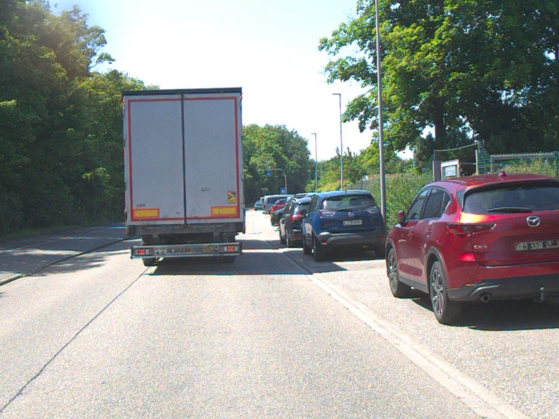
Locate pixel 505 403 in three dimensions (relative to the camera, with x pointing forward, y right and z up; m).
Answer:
(6.33, 1.66, -1.36)

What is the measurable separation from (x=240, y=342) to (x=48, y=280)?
10.1m

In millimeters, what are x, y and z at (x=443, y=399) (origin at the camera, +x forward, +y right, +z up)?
(6597, 1260, -1395)

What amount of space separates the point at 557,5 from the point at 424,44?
17.7 ft

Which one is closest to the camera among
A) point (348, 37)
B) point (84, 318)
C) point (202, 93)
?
point (84, 318)

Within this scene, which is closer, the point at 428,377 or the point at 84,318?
the point at 428,377

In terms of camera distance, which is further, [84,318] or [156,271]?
[156,271]

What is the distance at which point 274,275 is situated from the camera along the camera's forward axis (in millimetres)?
16758

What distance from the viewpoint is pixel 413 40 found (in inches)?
1325

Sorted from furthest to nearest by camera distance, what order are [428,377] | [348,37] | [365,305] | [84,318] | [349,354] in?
[348,37] > [365,305] > [84,318] > [349,354] > [428,377]

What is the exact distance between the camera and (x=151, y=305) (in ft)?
40.3

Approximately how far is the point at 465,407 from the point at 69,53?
46.3m

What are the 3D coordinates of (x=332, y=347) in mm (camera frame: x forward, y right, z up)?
(8677, 538, -1351)

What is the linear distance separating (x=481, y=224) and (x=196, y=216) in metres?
8.88

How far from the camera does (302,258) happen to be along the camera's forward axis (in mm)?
20711

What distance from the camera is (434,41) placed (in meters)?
31.2

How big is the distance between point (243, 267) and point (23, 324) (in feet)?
26.5

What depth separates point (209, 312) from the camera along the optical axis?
11302 millimetres

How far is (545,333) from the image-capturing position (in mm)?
8915

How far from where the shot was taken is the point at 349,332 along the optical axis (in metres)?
9.62

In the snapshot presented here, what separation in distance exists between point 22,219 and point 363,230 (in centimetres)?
2455

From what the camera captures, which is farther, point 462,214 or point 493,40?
point 493,40

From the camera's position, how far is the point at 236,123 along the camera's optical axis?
17.1 m
